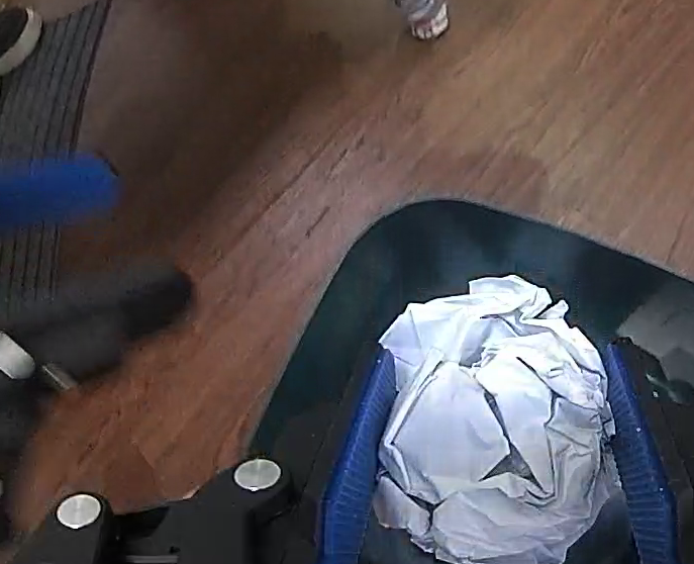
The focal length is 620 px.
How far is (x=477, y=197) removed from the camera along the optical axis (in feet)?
1.965

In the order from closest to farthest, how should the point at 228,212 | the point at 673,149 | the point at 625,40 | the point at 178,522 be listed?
the point at 178,522
the point at 673,149
the point at 625,40
the point at 228,212

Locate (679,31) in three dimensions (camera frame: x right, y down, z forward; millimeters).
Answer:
(355, -270, 564)

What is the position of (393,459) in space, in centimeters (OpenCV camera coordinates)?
(0.7, 3.1, 10.5)

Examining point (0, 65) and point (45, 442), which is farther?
point (0, 65)

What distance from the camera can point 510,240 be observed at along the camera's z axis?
0.985ft

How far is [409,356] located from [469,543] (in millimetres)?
37

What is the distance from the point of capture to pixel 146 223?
29.53 inches

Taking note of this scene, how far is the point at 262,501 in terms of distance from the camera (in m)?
0.078

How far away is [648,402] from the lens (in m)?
0.091

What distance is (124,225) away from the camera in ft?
2.510

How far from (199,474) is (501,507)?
0.584 metres

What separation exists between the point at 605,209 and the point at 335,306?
34.6 centimetres

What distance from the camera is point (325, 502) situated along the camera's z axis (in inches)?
3.18

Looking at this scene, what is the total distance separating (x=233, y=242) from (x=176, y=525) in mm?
627

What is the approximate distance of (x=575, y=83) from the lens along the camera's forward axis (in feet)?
1.946

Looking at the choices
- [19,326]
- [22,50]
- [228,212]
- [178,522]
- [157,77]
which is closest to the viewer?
[178,522]

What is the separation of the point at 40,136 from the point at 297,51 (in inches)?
18.37

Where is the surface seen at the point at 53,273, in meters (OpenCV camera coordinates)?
(-0.411, 0.002, 0.793)

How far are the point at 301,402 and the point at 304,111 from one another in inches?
18.39

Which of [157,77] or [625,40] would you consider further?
[157,77]

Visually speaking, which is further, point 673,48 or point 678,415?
point 673,48

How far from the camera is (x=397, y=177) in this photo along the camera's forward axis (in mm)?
638
